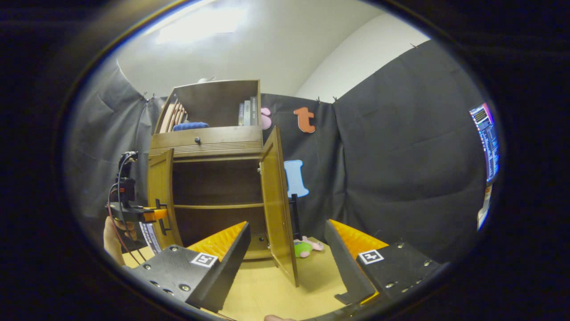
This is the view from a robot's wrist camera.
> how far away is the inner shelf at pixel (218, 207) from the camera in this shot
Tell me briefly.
Depth: 49.9 cm.
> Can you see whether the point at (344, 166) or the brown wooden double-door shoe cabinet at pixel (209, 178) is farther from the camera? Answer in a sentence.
The point at (344, 166) is farther.
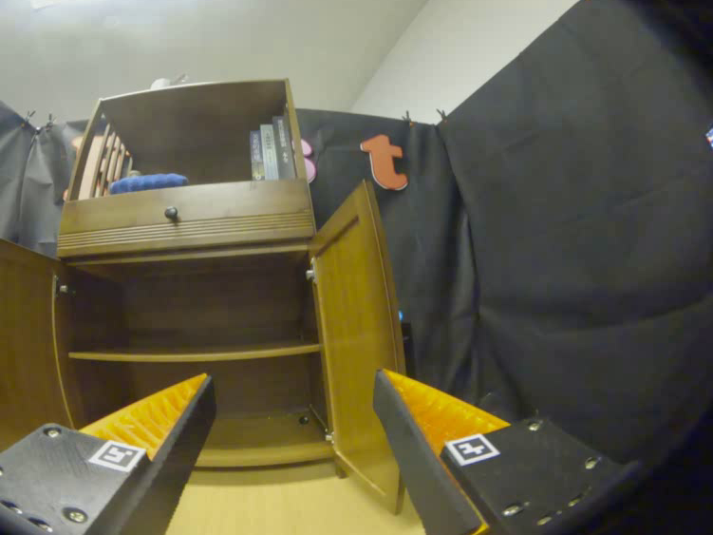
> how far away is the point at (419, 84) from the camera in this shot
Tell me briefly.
Depth: 164.9 cm.
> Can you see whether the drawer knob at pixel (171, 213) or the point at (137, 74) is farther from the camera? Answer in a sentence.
The point at (137, 74) is farther.
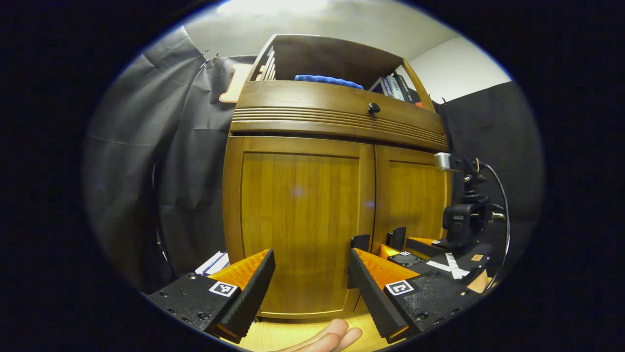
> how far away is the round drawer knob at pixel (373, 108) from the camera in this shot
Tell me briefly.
Depth: 28.7 cm.
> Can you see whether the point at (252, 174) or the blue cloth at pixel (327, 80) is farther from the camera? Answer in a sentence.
The blue cloth at pixel (327, 80) is farther.
